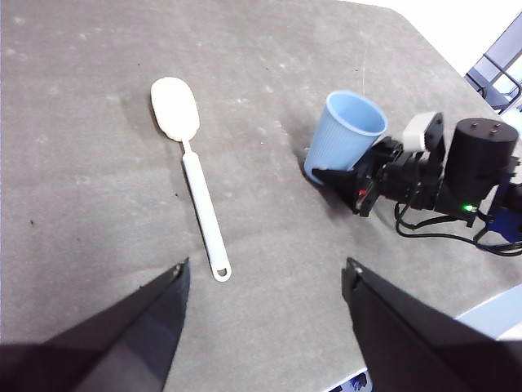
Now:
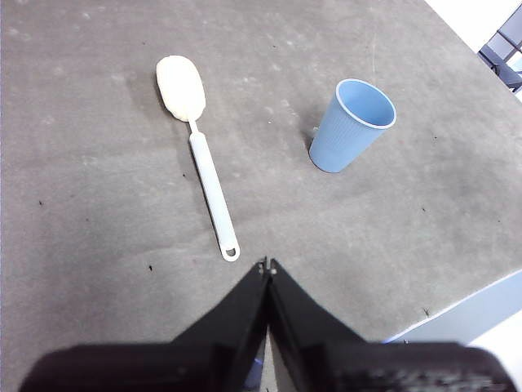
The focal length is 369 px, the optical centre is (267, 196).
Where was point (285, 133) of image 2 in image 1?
[277, 153]
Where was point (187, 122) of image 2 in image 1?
[180, 142]
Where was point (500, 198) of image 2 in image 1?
hidden
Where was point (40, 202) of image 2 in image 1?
[31, 222]
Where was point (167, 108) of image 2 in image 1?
[161, 128]
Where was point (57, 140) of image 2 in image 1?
[50, 159]
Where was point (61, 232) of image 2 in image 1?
[52, 252]
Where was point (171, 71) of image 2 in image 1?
[166, 93]
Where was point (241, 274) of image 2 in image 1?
[232, 295]
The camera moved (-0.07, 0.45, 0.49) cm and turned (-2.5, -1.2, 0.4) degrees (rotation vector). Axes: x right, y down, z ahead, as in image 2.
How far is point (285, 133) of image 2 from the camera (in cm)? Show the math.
Match in image 1: (277, 153)
Lens distortion: small
With the camera's turn undone = (277, 153) rotated by (2.5, 1.2, -0.4) degrees = (284, 136)
Disparity in y = 136 - 133 = 3 px, too small to triangulate
Depth ~ 53.4 cm
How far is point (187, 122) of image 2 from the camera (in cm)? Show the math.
Match in image 1: (180, 142)
Lens distortion: small
With the camera's turn undone = (180, 142) rotated by (2.5, 1.2, -0.4) degrees = (187, 126)
Disparity in y = 126 - 122 = 4 px, too small to triangulate
Depth ~ 48.1 cm
